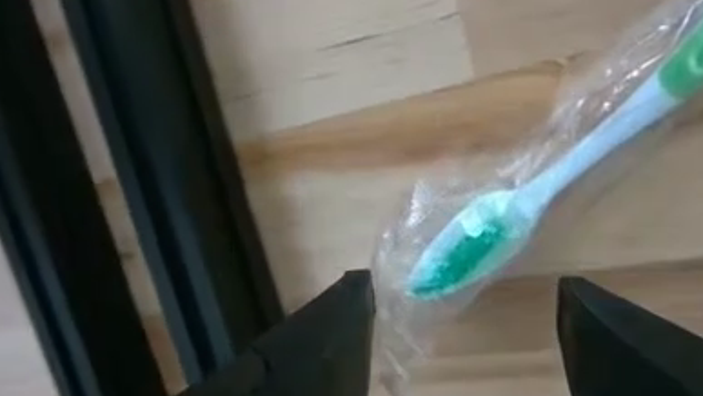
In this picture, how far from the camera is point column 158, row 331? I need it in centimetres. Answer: roughly 18.8 centimeters
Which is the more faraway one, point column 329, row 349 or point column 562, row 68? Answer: point column 562, row 68
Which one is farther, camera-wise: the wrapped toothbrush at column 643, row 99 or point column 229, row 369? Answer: the wrapped toothbrush at column 643, row 99
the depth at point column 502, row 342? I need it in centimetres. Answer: roughly 13.4 centimeters
